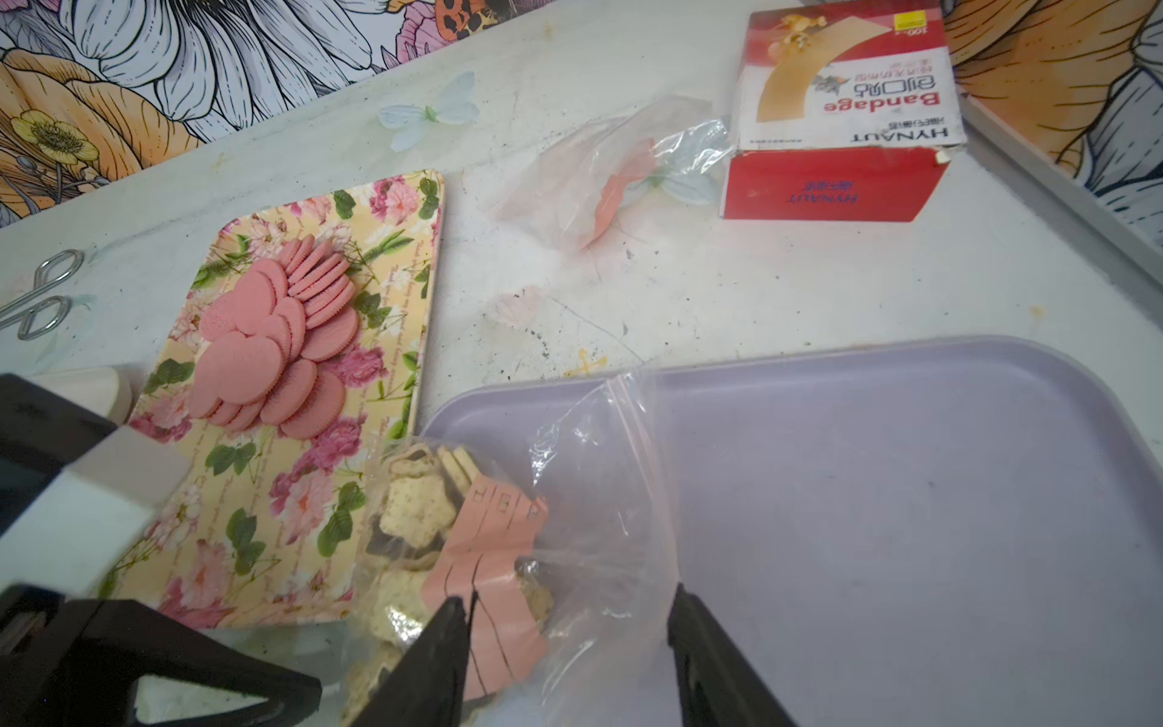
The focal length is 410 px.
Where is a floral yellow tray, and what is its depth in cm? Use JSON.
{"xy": [244, 554], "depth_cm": 22.5}
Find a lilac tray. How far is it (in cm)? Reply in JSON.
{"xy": [927, 491], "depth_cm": 17.2}
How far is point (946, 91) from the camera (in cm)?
21.2
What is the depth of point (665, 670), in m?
0.164
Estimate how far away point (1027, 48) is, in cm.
27.5
